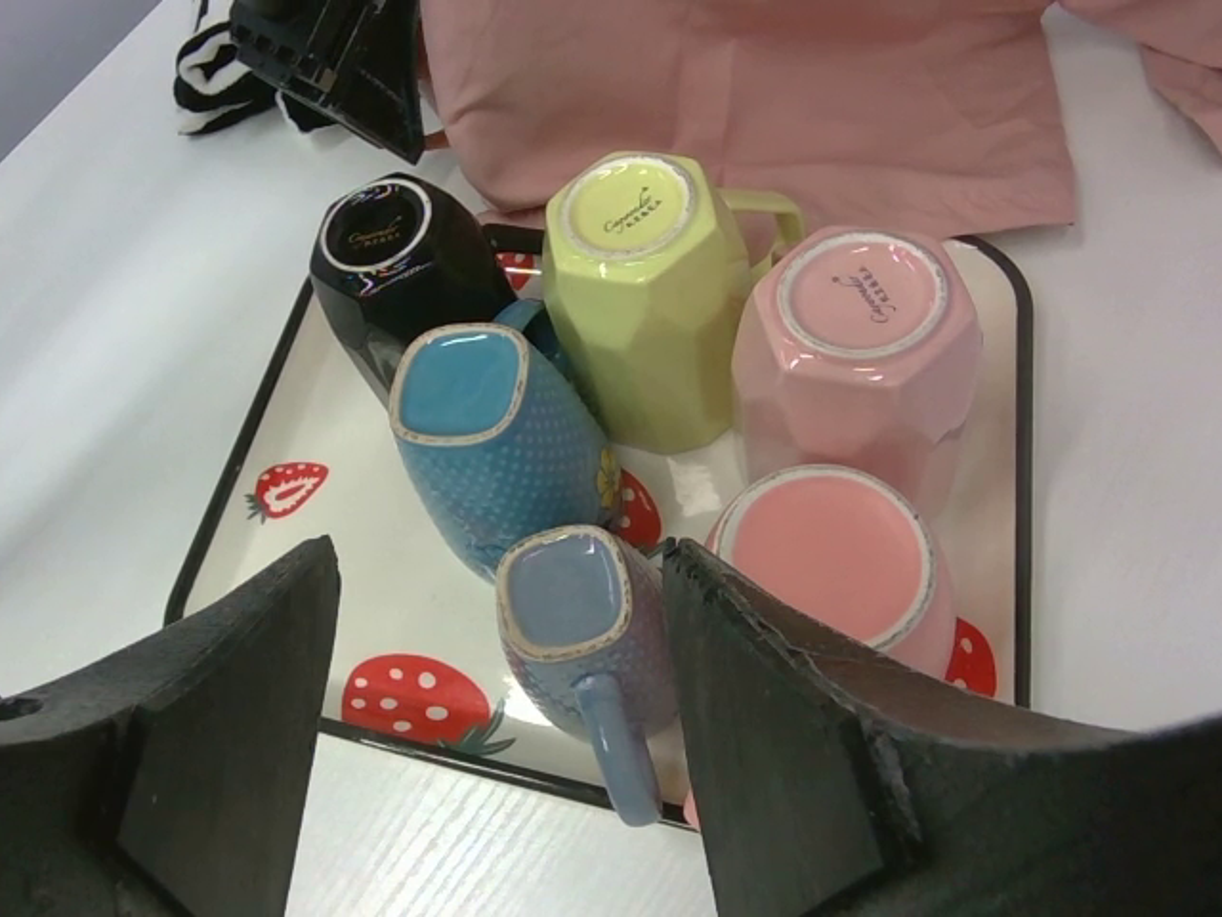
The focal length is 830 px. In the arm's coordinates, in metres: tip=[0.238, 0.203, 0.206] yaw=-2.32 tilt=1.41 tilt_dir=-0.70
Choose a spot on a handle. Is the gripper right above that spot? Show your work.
Handle: pixel (613, 734)
Where the gripper would land: (619, 709)
Offset right in the image ≈ -0.003 m
Offset up in the image ≈ -0.007 m
Image right, in the arm's axes = (cos(yaw), sin(yaw)) = (cos(-2.32), sin(-2.32)) = (-0.681, -0.732)
Image up, in the arm's axes = (-sin(yaw), cos(yaw)) = (0.732, -0.681)
Move = offset right · image right + offset up · image up = -0.003 · (-0.681, -0.732) + (-0.007) · (0.732, -0.681) = (-0.003, 0.007) m
New position = tip + move = (0.238, 0.203) + (-0.003, 0.007) = (0.235, 0.210) m
Distance to move = √((-0.003)² + 0.007²) = 0.008 m
Lined up (within 0.02 m)? 0.008 < 0.02, so yes
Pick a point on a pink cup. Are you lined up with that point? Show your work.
Pink cup: pixel (862, 333)
Where the gripper would land: (619, 709)
Offset right in the image ≈ 0.085 m
Offset up in the image ≈ 0.093 m
Image right, in the arm's axes = (cos(yaw), sin(yaw)) = (cos(-2.32), sin(-2.32)) = (-0.681, -0.732)
Image up, in the arm's axes = (-sin(yaw), cos(yaw)) = (0.732, -0.681)
Move = offset right · image right + offset up · image up = 0.085 · (-0.681, -0.732) + 0.093 · (0.732, -0.681) = (0.010, -0.126) m
New position = tip + move = (0.238, 0.203) + (0.010, -0.126) = (0.248, 0.077) m
Distance to move = √(0.010² + (-0.126)²) = 0.126 m
Lined up (within 0.02 m)? 0.126 ≥ 0.02, so no
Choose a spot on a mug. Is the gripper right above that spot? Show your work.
Mug: pixel (579, 583)
Where the gripper would land: (619, 709)
Offset right in the image ≈ -0.007 m
Offset up in the image ≈ 0.034 m
Image right, in the arm's axes = (cos(yaw), sin(yaw)) = (cos(-2.32), sin(-2.32)) = (-0.681, -0.732)
Image up, in the arm's axes = (-sin(yaw), cos(yaw)) = (0.732, -0.681)
Move = offset right · image right + offset up · image up = -0.007 · (-0.681, -0.732) + 0.034 · (0.732, -0.681) = (0.030, -0.018) m
New position = tip + move = (0.238, 0.203) + (0.030, -0.018) = (0.268, 0.185) m
Distance to move = √(0.030² + (-0.018)²) = 0.035 m
Lined up (within 0.02 m)? 0.035 ≥ 0.02, so no
